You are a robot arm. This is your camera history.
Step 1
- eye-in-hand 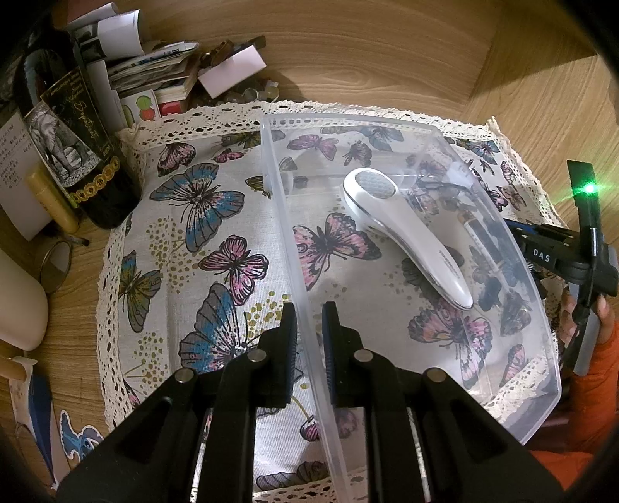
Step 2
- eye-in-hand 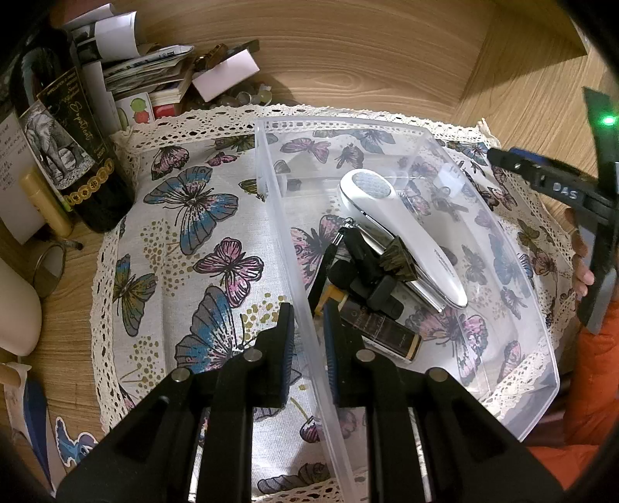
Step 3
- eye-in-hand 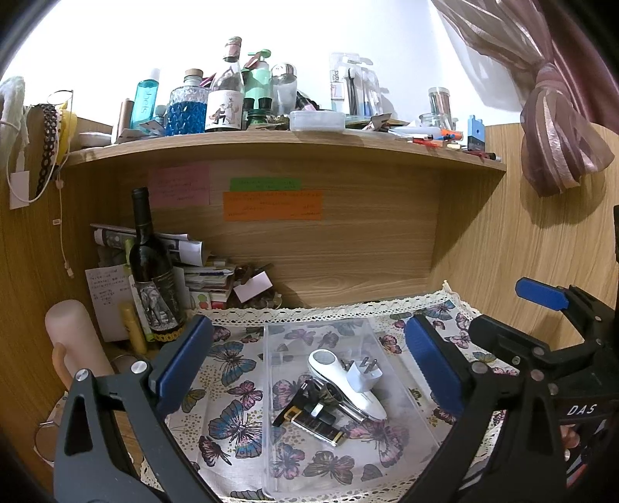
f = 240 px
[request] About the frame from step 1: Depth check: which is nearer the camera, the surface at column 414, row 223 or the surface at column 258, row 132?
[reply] The surface at column 414, row 223
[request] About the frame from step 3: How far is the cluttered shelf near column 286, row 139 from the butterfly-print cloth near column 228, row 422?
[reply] 13.9 in
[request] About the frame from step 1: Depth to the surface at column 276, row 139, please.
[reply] 6.5 in
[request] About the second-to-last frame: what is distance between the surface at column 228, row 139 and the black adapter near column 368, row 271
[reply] 7.8 in
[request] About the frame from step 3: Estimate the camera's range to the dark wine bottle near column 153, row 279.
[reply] 11.3 in
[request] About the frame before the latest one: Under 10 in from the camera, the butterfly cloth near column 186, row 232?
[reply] Yes
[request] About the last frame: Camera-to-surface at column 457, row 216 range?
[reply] 18.8 in
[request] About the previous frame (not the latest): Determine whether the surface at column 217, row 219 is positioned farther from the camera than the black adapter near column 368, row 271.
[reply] Yes
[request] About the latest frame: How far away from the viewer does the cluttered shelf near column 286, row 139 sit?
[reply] 9.9 in
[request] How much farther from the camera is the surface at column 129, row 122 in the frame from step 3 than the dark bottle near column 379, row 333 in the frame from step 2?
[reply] 3.8 in
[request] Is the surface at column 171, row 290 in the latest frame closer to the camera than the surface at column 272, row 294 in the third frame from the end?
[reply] No
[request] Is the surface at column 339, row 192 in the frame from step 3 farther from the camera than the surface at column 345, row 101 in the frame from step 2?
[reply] Yes
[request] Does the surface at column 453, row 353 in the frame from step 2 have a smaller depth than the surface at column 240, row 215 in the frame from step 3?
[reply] Yes
